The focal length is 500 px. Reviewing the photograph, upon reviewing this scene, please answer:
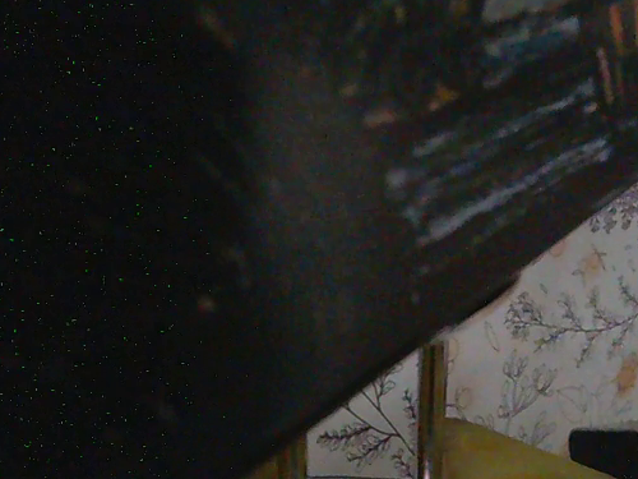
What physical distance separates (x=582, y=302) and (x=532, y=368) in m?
0.04

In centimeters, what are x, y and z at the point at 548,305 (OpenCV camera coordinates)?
(8.8, 2.5, 18.3)

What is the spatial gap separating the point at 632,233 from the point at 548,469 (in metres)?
0.19

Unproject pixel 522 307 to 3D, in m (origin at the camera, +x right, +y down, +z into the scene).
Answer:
(0.074, 0.025, 0.175)

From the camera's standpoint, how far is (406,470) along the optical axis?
0.15 metres

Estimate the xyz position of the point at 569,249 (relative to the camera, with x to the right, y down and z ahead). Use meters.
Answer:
(0.099, 0.004, 0.189)

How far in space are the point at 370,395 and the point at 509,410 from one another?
0.224 feet

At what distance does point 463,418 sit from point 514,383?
0.03m

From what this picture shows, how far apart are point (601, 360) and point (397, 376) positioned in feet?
0.40

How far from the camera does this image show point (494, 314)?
16.6cm

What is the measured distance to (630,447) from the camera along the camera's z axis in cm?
11.7

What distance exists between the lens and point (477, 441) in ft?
0.25

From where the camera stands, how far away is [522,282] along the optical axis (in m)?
0.17

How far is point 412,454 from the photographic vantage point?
0.15 meters

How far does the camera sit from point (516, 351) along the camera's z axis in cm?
17.4

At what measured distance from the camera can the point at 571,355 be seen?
7.65 inches

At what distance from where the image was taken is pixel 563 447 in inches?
7.71
